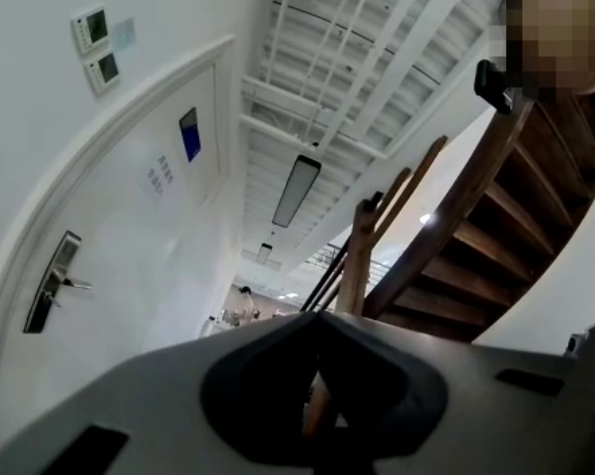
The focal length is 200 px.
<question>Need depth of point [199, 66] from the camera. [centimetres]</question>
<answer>About 59.7 centimetres</answer>
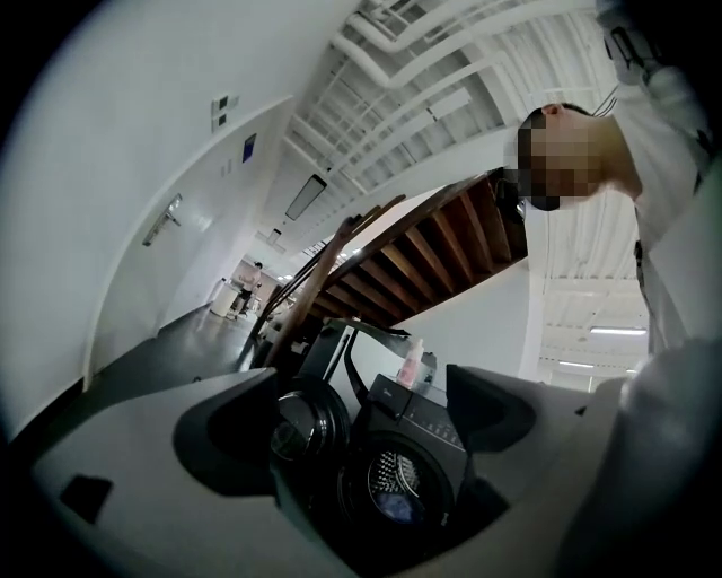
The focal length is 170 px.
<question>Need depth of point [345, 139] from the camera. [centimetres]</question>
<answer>About 136.6 centimetres</answer>
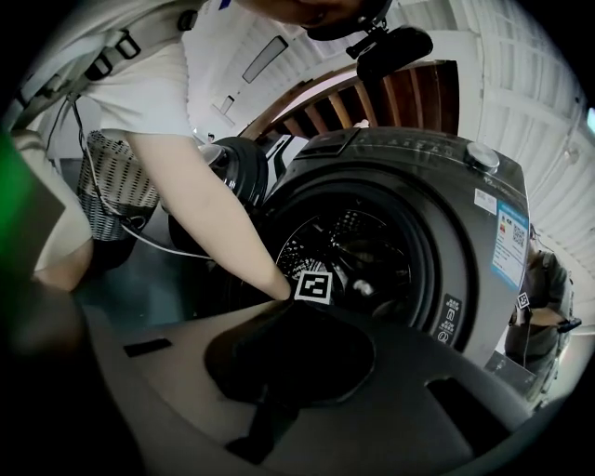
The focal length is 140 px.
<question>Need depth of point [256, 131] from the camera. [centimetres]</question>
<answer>About 139.5 centimetres</answer>
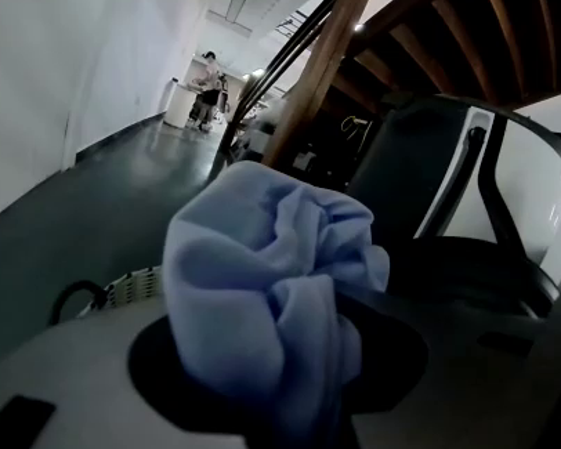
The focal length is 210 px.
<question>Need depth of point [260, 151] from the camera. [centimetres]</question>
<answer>About 141.0 centimetres</answer>
